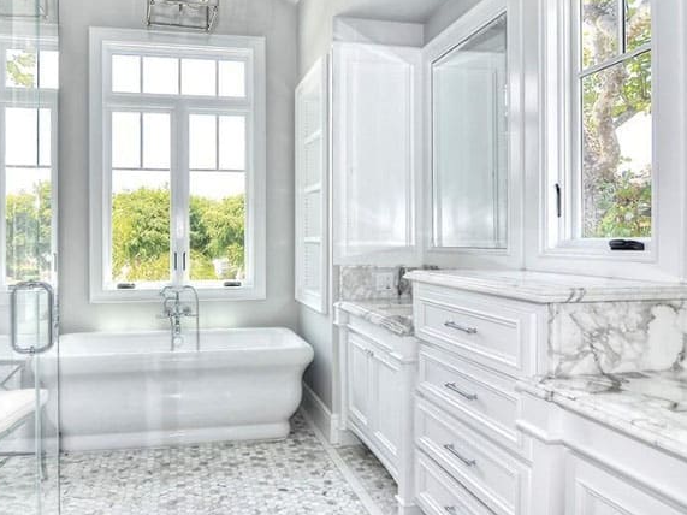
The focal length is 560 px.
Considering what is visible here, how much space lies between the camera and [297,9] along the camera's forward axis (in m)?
4.01

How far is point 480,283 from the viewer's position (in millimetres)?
1781

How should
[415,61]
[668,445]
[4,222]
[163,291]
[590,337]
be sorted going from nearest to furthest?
[668,445]
[590,337]
[4,222]
[415,61]
[163,291]

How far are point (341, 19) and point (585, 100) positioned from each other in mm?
1513

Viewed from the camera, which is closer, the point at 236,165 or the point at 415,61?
the point at 415,61

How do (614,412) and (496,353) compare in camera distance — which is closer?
(614,412)

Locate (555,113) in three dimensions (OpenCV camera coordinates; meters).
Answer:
(0.79, -0.54, 2.18)

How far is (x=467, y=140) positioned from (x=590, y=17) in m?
0.83

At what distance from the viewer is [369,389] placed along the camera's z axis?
2759 millimetres

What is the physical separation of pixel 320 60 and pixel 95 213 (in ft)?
5.97

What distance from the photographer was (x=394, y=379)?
8.03ft

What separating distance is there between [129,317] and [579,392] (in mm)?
3155

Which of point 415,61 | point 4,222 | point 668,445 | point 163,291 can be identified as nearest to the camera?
point 668,445

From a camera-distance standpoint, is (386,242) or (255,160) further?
(255,160)

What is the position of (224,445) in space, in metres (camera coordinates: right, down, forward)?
(-0.69, 1.07, 3.17)

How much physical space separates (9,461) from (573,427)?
5.84ft

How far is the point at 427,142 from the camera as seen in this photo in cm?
315

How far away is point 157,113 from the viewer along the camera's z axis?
3.84m

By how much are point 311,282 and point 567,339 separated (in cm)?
227

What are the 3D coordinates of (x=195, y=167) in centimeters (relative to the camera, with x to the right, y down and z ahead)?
(-106, -64, 390)

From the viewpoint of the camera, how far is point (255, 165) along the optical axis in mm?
3970

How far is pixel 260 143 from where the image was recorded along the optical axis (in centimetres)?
397

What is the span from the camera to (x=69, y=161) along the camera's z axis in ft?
11.9
